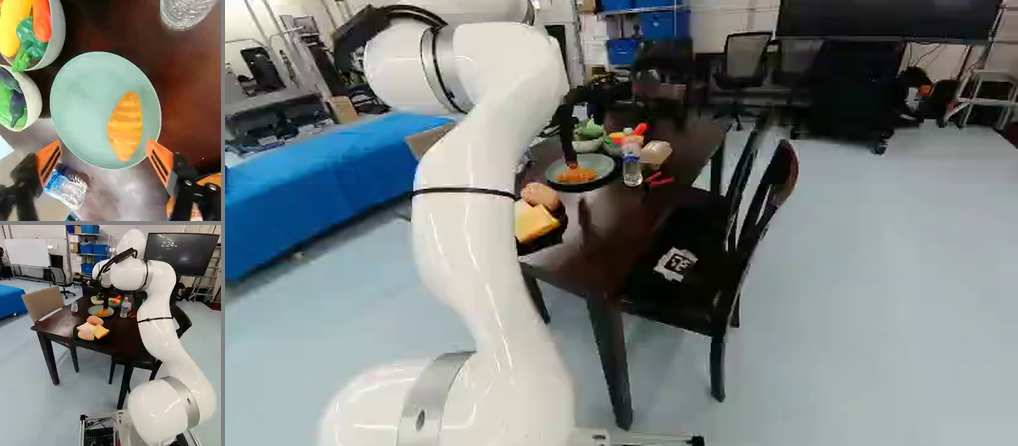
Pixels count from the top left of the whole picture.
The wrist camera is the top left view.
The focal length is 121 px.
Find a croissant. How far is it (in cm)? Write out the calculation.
Pixel: (126, 126)
Endpoints: (107, 126), (142, 126)
Size in the image = 142 − 107 = 35 px
Physical size ≈ 6.3 cm
Depth = focal length × physical size ÷ size in the image = 121 × 6.3 ÷ 35 = 21.8 cm
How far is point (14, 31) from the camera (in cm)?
21.0
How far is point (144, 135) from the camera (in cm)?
23.4
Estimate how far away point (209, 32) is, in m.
0.16
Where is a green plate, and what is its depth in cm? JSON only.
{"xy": [76, 112], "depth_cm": 28.9}
